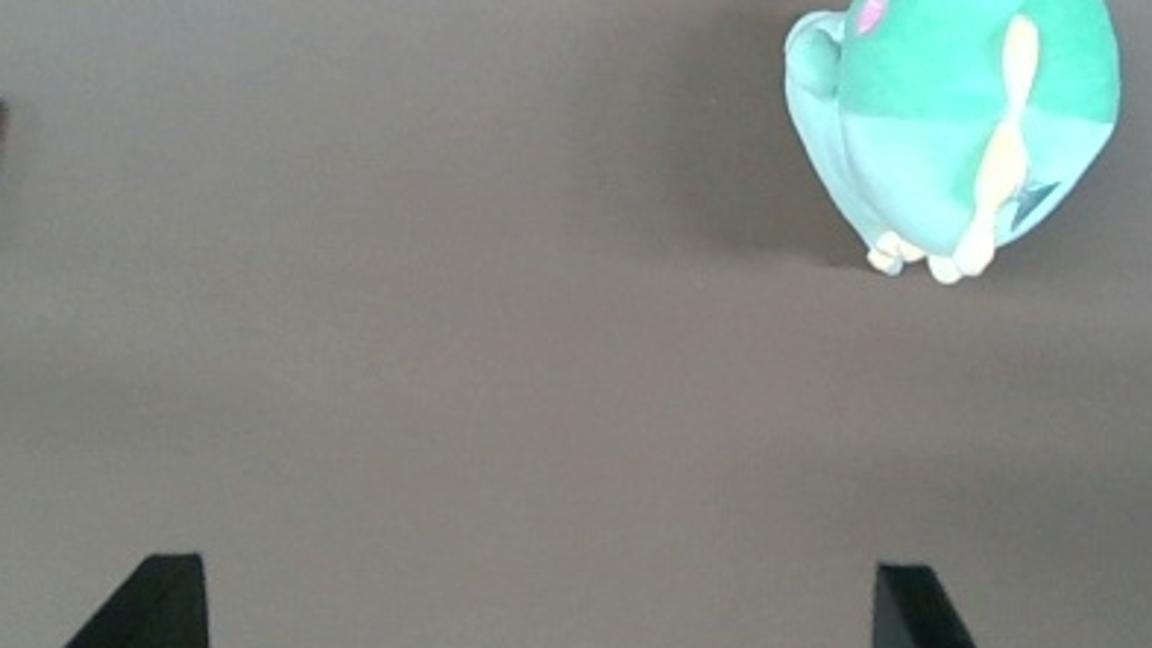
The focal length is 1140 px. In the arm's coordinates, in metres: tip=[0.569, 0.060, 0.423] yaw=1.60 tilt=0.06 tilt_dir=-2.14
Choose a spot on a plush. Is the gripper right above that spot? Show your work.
Plush: at (954, 101)
Spot straight below the gripper: (638, 224)
Offset right in the image ≈ 0.118 m
Offset up in the image ≈ 0.065 m
Image right, in the arm's axes = (cos(yaw), sin(yaw)) = (cos(1.60), sin(1.60)) = (-0.029, 1.000)
Image up, in the arm's axes = (-sin(yaw), cos(yaw)) = (-1.000, -0.029)
Move = offset right × image right + offset up × image up = 0.118 × (-0.029, 1.000) + 0.065 × (-1.000, -0.029) = (-0.068, 0.116) m
New position = tip + move = (0.569, 0.060) + (-0.068, 0.116) = (0.501, 0.176) m
Length of the move = √((-0.068)² + 0.116²) = 0.134 m
Lined up (within 0.02 m)? 0.134 ≥ 0.02, so no
